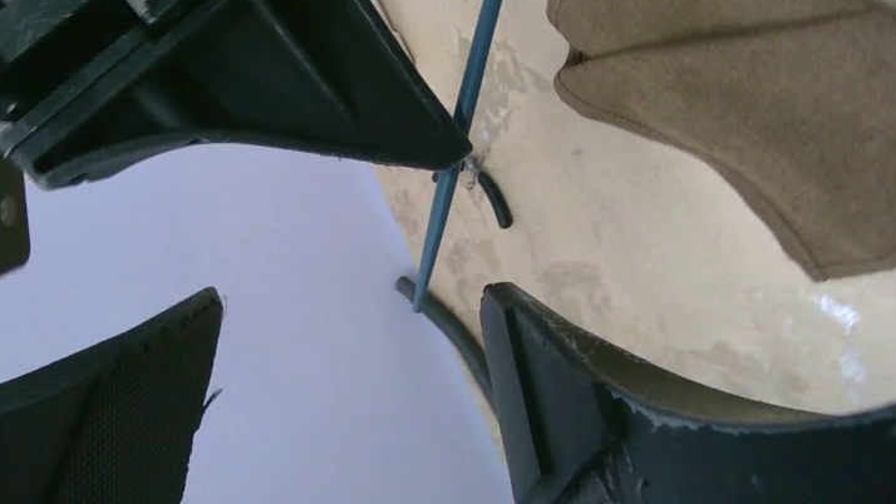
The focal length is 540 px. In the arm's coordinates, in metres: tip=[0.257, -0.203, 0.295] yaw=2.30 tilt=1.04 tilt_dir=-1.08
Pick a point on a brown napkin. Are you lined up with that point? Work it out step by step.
Brown napkin: at (744, 62)
Where the gripper would land if lowered straight down: (825, 99)
Error right in the picture ~ -0.039 m
Error up in the picture ~ 0.008 m
Picture right, in the arm's axes = (cos(yaw), sin(yaw)) = (cos(2.30), sin(2.30)) = (-0.666, 0.746)
Picture up, in the arm's axes = (-sin(yaw), cos(yaw)) = (-0.746, -0.666)
Move = error right * picture right + error up * picture up = -0.039 * (-0.666, 0.746) + 0.008 * (-0.746, -0.666) = (0.020, -0.034) m
Target = tip + move = (0.257, -0.203) + (0.020, -0.034) = (0.277, -0.237) m
Distance to move = sqrt(0.020**2 + (-0.034)**2) = 0.039 m
Lined up (within 0.02 m)? 0.039 >= 0.02, so no
